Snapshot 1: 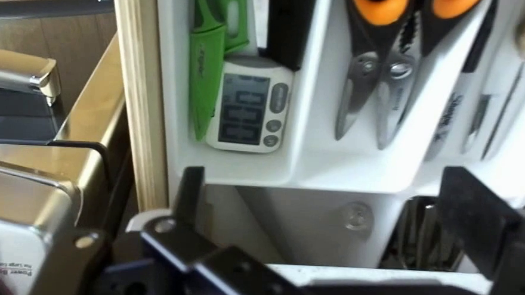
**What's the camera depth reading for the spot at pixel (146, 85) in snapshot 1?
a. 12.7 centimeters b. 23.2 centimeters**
b

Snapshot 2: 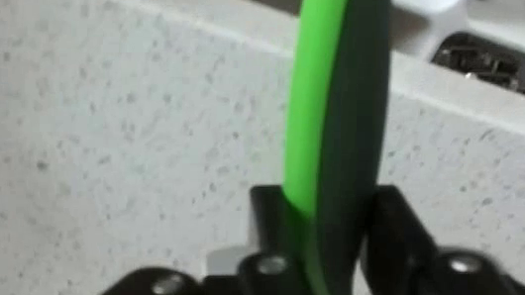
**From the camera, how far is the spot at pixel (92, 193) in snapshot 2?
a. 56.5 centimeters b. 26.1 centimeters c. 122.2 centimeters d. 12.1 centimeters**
b

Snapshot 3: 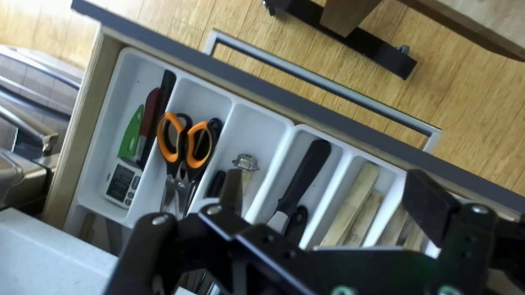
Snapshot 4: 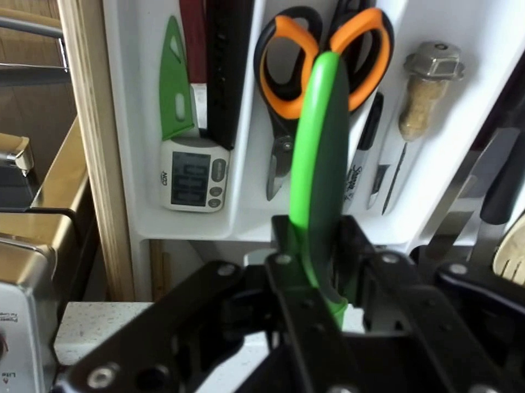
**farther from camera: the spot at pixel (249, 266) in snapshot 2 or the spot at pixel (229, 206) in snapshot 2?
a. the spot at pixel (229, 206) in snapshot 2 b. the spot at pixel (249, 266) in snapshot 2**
a

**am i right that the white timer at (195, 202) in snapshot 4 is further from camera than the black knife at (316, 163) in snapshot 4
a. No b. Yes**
b

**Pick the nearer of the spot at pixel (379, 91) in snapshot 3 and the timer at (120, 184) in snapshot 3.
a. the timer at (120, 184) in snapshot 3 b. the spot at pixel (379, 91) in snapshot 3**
a

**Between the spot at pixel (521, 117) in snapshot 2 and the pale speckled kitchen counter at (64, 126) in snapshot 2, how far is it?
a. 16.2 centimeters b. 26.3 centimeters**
a

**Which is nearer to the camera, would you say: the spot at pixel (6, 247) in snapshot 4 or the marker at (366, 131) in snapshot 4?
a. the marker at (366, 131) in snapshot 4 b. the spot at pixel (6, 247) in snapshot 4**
b

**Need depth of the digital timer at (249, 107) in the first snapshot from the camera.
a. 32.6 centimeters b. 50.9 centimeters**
a

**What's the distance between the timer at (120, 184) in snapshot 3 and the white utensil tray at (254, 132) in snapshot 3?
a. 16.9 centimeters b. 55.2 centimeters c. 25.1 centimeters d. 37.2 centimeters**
c

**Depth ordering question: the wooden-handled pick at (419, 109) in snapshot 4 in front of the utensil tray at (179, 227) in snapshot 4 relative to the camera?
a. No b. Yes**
b

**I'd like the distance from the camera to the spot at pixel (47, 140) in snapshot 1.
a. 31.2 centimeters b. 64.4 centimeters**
a

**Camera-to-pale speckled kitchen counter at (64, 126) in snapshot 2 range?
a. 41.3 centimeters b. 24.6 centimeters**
b

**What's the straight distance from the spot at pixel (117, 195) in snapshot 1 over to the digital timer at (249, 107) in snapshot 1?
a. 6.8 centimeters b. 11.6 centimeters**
b

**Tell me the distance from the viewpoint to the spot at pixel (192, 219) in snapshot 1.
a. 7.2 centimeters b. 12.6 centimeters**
b

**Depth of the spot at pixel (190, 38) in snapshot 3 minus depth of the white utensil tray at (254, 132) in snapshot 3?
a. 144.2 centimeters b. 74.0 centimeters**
b

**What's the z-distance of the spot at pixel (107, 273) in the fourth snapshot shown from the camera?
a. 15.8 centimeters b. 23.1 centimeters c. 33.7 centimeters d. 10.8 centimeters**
c

